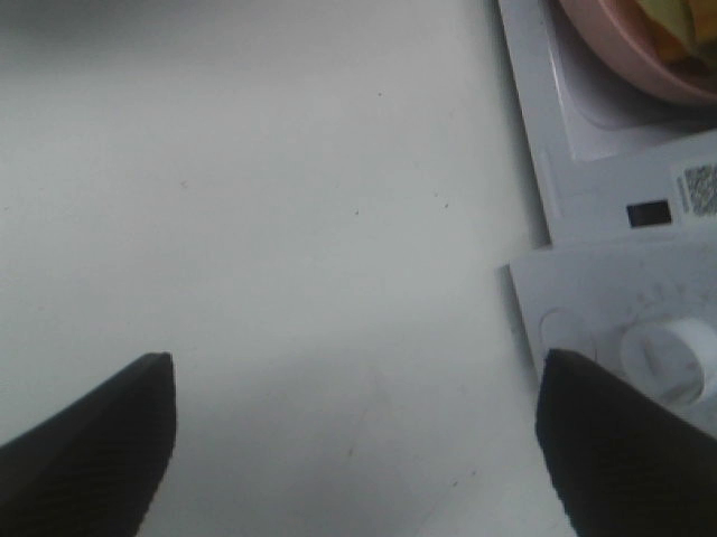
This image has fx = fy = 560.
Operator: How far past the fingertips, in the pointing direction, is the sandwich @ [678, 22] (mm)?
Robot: 235 mm.
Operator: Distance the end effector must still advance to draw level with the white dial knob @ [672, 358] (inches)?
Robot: 3.4 in.
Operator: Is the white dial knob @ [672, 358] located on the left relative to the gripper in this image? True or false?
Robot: False.
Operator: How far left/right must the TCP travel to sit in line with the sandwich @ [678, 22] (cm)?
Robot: Right 18.4 cm.
